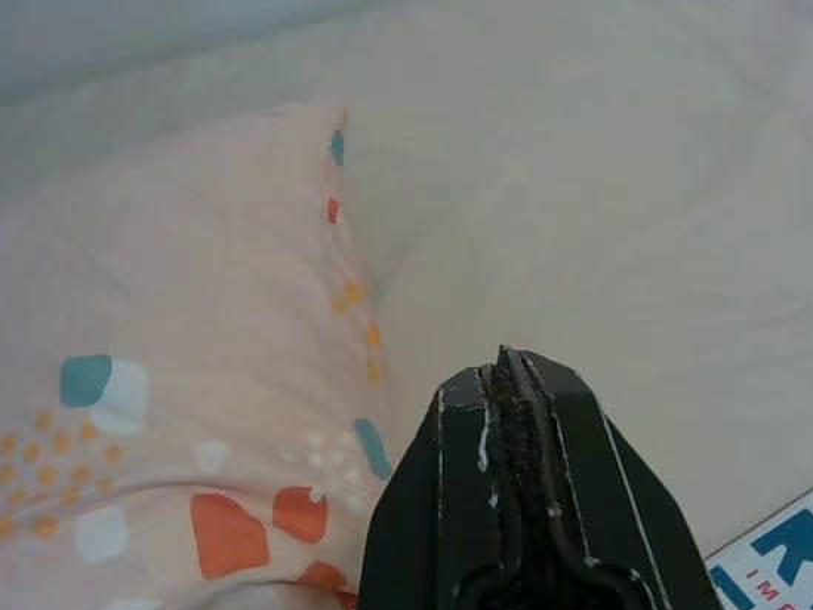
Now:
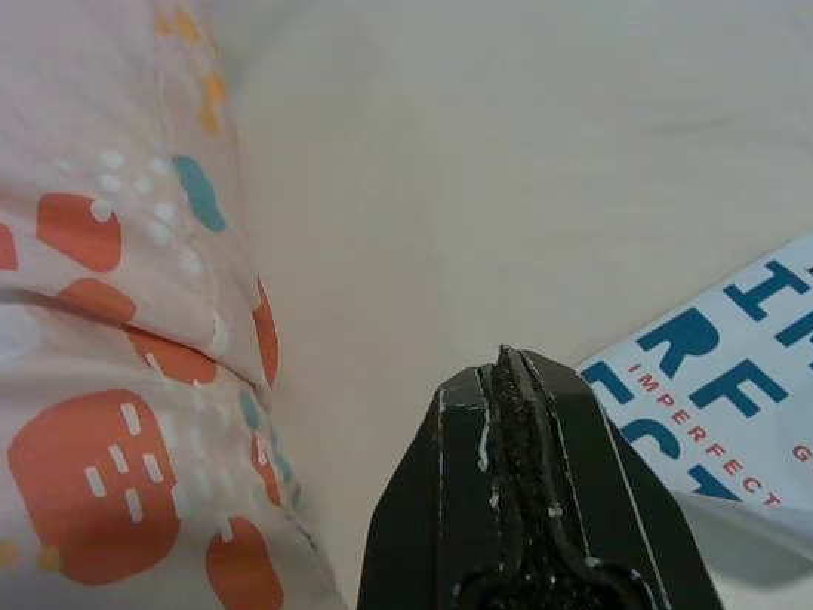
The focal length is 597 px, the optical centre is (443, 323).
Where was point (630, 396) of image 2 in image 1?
[750, 604]
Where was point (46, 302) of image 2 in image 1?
[285, 576]
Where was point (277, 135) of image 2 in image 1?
[415, 350]
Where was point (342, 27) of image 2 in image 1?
[463, 247]
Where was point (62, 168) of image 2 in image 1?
[287, 458]
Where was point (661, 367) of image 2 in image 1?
[779, 574]
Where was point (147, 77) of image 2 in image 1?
[332, 356]
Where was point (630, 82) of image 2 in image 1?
[723, 278]
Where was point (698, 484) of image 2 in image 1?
out of view
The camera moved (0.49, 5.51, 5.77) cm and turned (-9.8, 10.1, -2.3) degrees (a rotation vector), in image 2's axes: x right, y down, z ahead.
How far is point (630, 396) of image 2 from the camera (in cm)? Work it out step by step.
In image 1: (750, 604)
Lens distortion: small
With the camera's turn undone = (750, 604) rotated by (9.8, -10.1, 2.3) degrees = (605, 482)
Disparity in y = 482 - 396 = 86 px
Pixels from centre = 482 - 323 = 159 px
Depth = (focal length * move down - pixels from centre * move ahead) / disparity = (597 * 5.51 - 159 * 5.77) / 86 = (3289.47 - 917.43) / 86 = 2372.04 / 86 = 27.6 cm
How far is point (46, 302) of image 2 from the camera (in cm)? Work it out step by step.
In image 1: (285, 576)
Lens distortion: small
With the camera's turn undone = (285, 576) rotated by (9.8, -10.1, 2.3) degrees = (170, 466)
Disparity in y = 466 - 302 = 164 px
Pixels from centre = 466 - 323 = 143 px
Depth = (focal length * move down - pixels from centre * move ahead) / disparity = (597 * 5.51 - 143 * 5.77) / 164 = (3289.47 - 825.11) / 164 = 2464.36 / 164 = 15.0 cm
